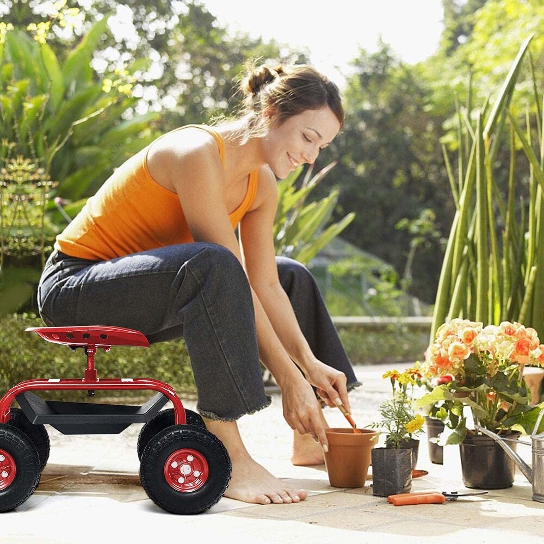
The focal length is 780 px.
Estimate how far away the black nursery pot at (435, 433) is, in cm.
230.3
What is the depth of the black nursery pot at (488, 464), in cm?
188.7
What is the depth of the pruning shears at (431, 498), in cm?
168.8
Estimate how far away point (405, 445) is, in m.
2.11
